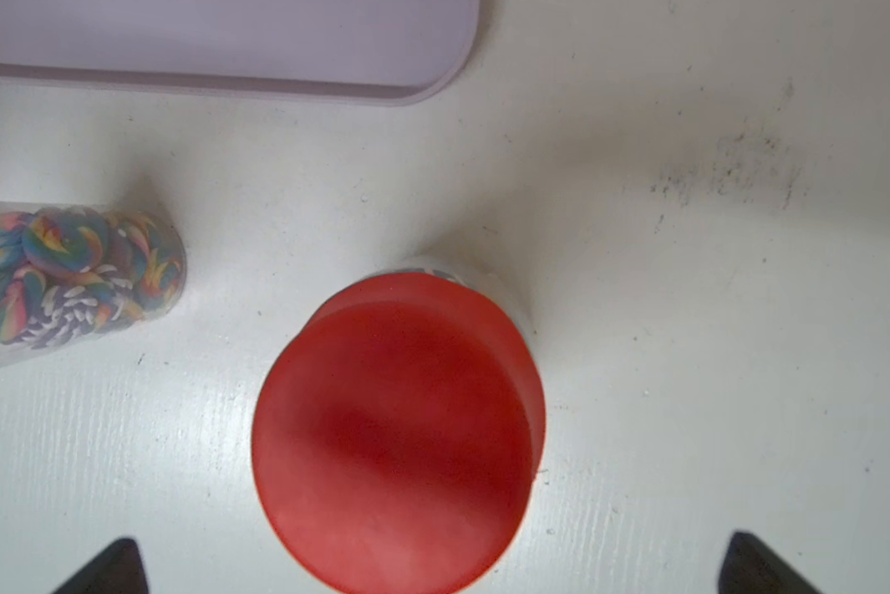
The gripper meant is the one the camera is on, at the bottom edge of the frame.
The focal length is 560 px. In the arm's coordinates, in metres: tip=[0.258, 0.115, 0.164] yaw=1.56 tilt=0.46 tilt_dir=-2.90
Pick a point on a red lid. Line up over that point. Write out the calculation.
Red lid: at (399, 440)
Where the gripper would land: (438, 497)
Offset right in the image ≈ -0.009 m
Offset up in the image ≈ 0.011 m
Image right, in the arm's axes = (cos(yaw), sin(yaw)) = (cos(1.56), sin(1.56)) = (0.011, 1.000)
Image up, in the arm's axes = (-sin(yaw), cos(yaw)) = (-1.000, 0.011)
Move = offset right × image right + offset up × image up = -0.009 × (0.011, 1.000) + 0.011 × (-1.000, 0.011) = (-0.011, -0.009) m
Goal = tip + move = (0.258, 0.115) + (-0.011, -0.009) = (0.247, 0.106) m
Length of the move = √((-0.011)² + (-0.009)²) = 0.014 m
Lined up before moving (within 0.02 m)? 0.014 < 0.02, so yes
